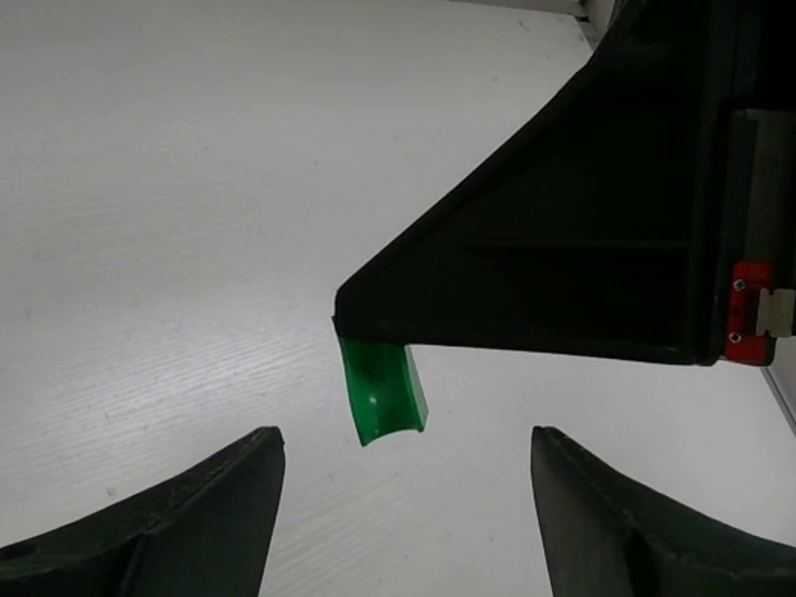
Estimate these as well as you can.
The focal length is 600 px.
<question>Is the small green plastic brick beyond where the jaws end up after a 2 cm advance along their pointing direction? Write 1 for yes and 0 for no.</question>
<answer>0</answer>
